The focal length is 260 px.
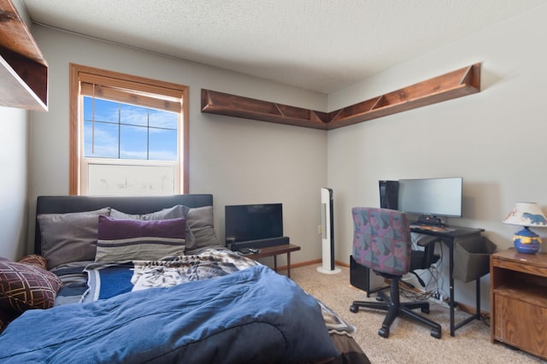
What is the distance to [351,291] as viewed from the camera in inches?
119

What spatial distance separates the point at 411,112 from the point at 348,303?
2.28 metres

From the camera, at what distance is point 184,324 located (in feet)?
2.45

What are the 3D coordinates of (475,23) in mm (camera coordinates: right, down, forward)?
(1851, -1452, 2414)

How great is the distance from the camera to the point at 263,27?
246 cm

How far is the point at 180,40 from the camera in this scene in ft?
8.81

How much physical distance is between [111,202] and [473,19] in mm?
3754

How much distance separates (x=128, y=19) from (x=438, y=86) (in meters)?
2.99

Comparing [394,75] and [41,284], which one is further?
[394,75]

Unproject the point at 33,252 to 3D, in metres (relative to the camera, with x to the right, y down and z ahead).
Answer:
(-2.11, 0.62, 2.32)

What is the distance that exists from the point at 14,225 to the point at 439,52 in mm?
4218

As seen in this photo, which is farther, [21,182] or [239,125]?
[239,125]

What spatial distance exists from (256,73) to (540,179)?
122 inches

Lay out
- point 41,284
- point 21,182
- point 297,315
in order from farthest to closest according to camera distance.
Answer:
point 21,182 > point 41,284 > point 297,315

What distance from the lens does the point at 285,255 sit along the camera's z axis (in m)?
3.74

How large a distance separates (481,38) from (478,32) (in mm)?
72

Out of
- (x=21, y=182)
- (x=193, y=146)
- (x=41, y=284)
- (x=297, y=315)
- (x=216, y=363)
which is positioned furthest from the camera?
(x=193, y=146)

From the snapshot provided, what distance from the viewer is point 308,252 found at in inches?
157

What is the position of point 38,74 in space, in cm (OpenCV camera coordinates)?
(-115, -53, 129)

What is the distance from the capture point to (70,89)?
2520 millimetres

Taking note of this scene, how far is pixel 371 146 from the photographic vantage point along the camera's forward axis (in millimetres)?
3549

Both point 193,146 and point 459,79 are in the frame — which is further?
point 193,146

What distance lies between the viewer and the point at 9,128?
73.7 inches
